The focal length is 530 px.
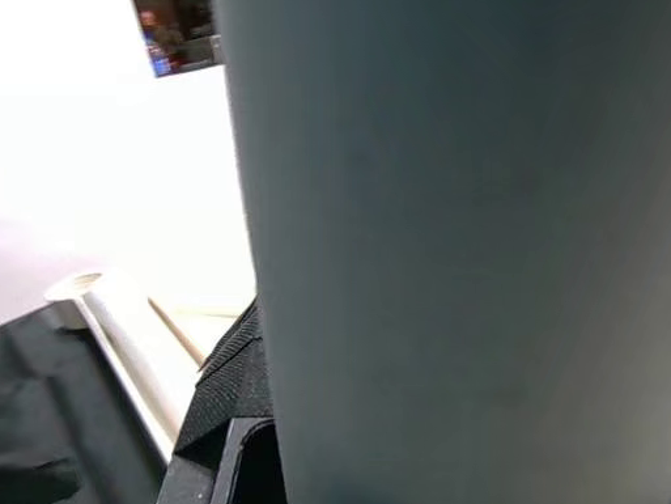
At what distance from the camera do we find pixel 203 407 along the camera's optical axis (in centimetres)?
7.1

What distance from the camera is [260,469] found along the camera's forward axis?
0.066m

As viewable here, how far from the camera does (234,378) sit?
7.4 cm

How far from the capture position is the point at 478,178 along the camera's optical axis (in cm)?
4.1

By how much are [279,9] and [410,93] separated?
13 mm

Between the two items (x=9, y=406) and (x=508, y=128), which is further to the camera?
(x=9, y=406)

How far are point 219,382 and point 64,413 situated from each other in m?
0.391

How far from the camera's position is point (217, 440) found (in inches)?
2.62

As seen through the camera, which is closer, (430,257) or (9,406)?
(430,257)

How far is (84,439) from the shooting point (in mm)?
375

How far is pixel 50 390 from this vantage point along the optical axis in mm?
432

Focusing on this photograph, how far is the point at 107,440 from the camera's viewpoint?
36.5 centimetres

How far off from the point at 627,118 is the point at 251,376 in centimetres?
5.5

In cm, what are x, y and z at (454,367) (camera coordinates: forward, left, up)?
(4.9, -1.1, -1.1)

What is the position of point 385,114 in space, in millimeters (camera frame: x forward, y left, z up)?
(41, -4, 11)

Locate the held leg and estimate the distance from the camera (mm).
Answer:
[498, 231], 42 mm

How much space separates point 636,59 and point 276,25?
27mm
